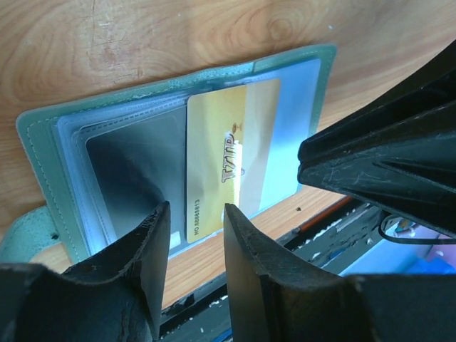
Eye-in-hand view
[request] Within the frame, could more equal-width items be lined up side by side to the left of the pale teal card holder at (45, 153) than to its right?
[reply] no
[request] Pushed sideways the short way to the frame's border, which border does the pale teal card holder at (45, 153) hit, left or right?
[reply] left
